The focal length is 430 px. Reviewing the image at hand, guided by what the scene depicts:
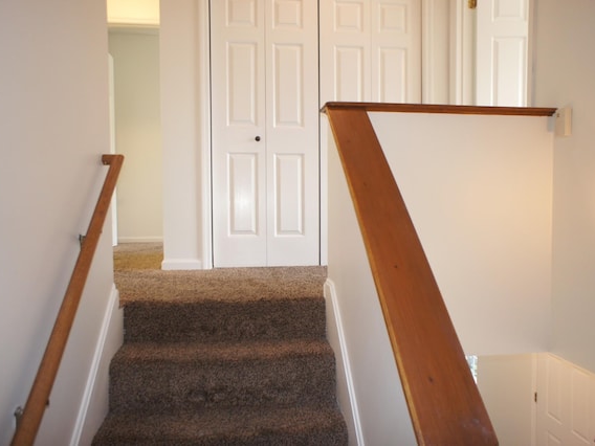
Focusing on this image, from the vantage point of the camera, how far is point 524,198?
6.83ft

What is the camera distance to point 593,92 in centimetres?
181

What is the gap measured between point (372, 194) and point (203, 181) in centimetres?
202

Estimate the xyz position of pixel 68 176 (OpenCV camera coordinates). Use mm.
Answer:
(-858, -175, 1618)

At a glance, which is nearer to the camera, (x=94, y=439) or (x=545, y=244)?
(x=94, y=439)

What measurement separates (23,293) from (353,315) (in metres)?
1.14

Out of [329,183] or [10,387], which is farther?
[329,183]

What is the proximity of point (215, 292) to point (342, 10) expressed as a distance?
7.49ft

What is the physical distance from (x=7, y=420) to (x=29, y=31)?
1.16 metres

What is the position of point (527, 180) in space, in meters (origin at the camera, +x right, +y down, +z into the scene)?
(1.13, -0.21, 2.07)

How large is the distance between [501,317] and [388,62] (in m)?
2.06

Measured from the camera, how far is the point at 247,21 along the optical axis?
309cm

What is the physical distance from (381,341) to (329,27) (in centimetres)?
261

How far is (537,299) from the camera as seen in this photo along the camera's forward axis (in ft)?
6.91

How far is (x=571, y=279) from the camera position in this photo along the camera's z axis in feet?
6.53

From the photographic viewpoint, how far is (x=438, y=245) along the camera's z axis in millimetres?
2043

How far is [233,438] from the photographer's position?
166 cm

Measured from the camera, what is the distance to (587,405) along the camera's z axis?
2.49 m

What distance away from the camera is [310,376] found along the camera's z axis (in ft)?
6.25

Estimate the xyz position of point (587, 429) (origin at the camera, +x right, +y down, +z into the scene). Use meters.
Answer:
(1.71, 1.22, 2.50)

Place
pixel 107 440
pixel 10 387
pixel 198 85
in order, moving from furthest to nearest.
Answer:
pixel 198 85 > pixel 107 440 > pixel 10 387

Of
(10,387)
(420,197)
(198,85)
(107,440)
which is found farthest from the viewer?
(198,85)
